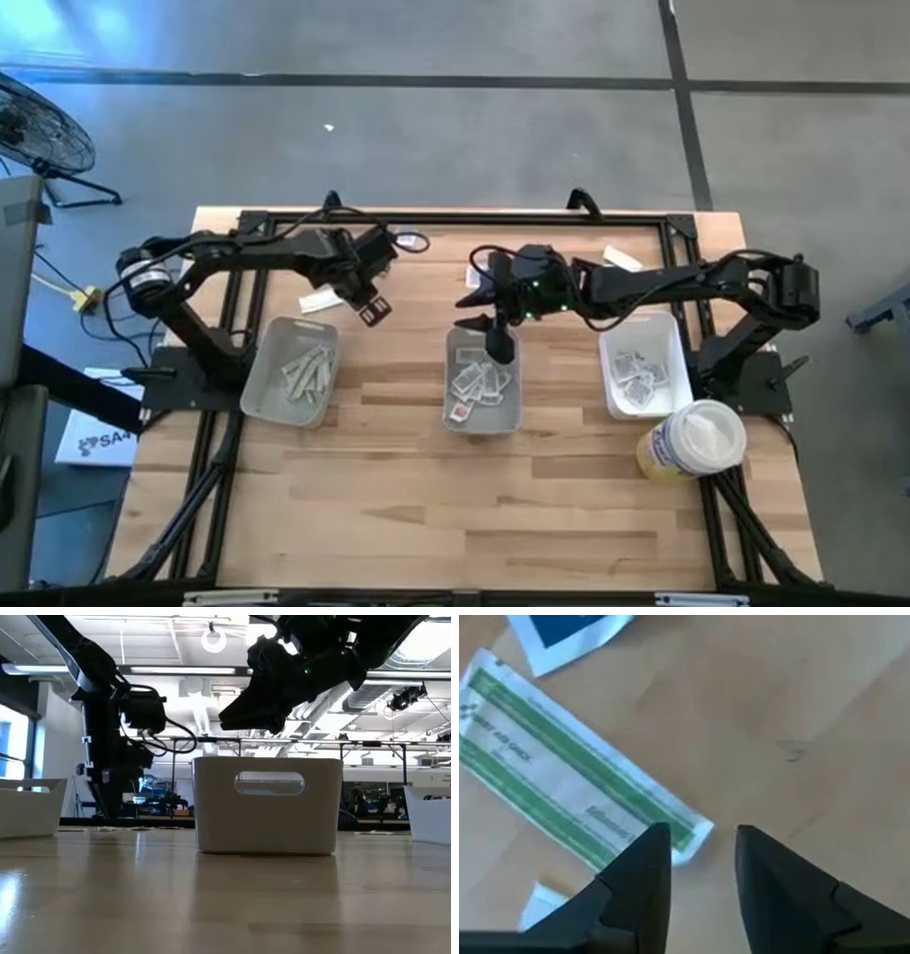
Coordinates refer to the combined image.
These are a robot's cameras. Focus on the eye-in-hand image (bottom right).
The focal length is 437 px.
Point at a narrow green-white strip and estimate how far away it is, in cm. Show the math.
Location: (560, 777)
Edge pixels: (533, 822), (598, 737)
Apparent size = sqrt((598 - 533)^2 + (822 - 737)^2) = 107 px
Real size: about 3.5 cm
Distance = focal length * real size / apparent size = 437 * 3.5 / 107 = 14.3 cm
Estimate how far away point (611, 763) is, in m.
0.132
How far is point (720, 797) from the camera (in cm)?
12.9
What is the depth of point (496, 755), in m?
0.137
